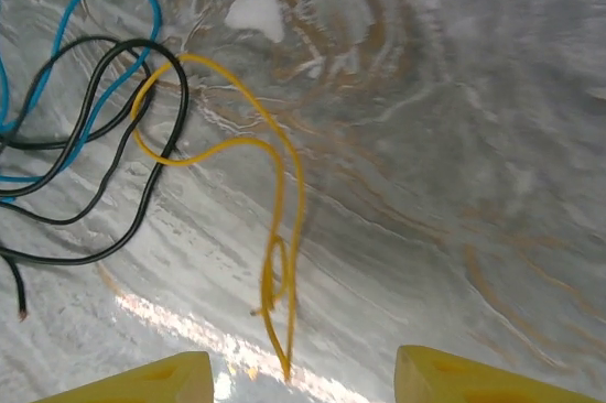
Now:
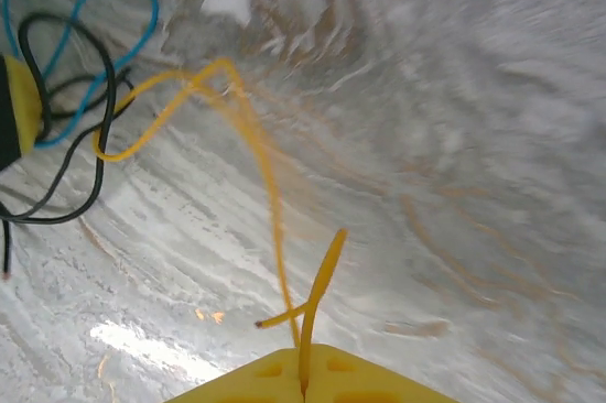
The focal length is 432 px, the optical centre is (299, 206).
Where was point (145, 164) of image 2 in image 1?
[167, 204]
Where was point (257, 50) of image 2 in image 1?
[291, 72]
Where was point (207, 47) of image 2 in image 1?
[233, 69]
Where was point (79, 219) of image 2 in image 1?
[97, 263]
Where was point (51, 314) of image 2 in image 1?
[71, 364]
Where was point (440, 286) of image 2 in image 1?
[504, 348]
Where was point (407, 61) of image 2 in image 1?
[471, 85]
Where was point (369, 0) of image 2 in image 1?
[425, 12]
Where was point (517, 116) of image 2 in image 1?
[604, 153]
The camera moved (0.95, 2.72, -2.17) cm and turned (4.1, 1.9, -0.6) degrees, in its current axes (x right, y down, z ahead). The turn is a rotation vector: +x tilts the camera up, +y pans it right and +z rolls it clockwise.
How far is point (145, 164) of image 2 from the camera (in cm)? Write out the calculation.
Same point in image 1: (167, 204)
Lens distortion: small
Without the rotation = (167, 204) rotated by (-4.1, -1.9, 0.6) degrees = (151, 234)
Parallax in y = 234 - 164 = 70 px
Pixels from centre = 234 - 206 = 28 px
Depth = (focal length · move down - pixels from centre · move ahead) / parallax = (432 · 2.72 - 28 · (-2.17)) / 70 = (1175.04 - (-60.76)) / 70 = 1235.8 / 70 = 17.7 cm
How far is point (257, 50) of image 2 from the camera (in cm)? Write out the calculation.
Same point in image 1: (291, 72)
Lens distortion: small
Without the rotation = (291, 72) rotated by (-4.1, -1.9, 0.6) degrees = (278, 105)
Parallax in y = 105 - 50 = 55 px
Pixels from centre = 105 - 206 = -101 px
Depth = (focal length · move down - pixels from centre · move ahead) / parallax = (432 · 2.72 - (-101) · (-2.17)) / 55 = (1175.04 - 219.17) / 55 = 955.87 / 55 = 17.4 cm
